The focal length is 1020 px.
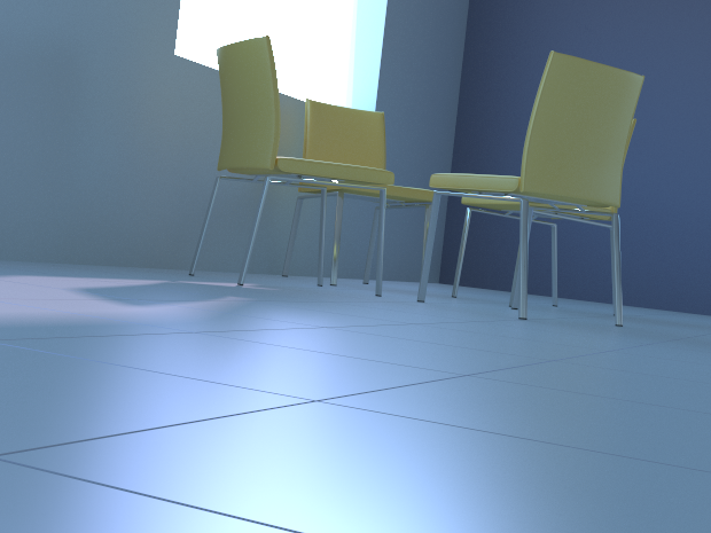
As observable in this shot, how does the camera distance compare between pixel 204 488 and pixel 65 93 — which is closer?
pixel 204 488

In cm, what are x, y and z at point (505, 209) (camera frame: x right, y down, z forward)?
(54, -20, 361)

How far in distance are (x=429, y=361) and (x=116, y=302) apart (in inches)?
26.9

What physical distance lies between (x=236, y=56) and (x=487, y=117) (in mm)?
2739

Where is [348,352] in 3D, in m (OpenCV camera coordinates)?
(-0.01, 0.11, 1.31)

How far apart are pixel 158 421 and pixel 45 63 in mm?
2400

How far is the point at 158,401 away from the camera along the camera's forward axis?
31.2 inches

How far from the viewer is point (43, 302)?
1605mm

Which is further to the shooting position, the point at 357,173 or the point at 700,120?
the point at 700,120

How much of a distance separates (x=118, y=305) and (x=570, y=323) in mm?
1360

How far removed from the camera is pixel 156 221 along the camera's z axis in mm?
3395

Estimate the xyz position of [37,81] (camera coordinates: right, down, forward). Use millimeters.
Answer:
(-886, -516, 2874)

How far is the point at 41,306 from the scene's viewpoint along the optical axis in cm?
152

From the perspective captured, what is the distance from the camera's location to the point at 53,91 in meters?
2.93

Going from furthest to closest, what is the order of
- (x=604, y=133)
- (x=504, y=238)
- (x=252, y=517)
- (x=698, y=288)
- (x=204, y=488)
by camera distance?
1. (x=504, y=238)
2. (x=698, y=288)
3. (x=604, y=133)
4. (x=204, y=488)
5. (x=252, y=517)

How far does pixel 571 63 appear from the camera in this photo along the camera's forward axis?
260 centimetres

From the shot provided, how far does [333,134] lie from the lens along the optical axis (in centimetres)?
396

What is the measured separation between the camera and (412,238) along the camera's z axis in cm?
520

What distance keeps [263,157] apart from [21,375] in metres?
2.06

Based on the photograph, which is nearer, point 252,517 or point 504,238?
point 252,517

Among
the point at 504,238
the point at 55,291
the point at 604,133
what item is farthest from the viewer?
the point at 504,238

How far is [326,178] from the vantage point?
2.99 m

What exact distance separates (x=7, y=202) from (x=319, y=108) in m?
1.45
